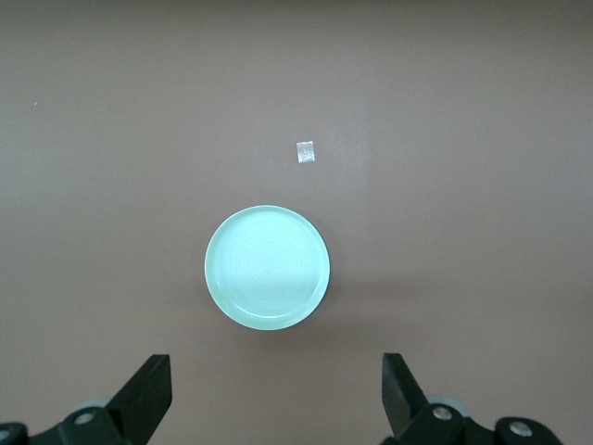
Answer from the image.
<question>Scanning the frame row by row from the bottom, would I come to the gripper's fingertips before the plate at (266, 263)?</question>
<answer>Yes.</answer>
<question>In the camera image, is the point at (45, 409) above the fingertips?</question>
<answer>No.</answer>
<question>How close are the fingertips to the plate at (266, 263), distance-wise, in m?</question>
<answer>~0.380 metres.</answer>
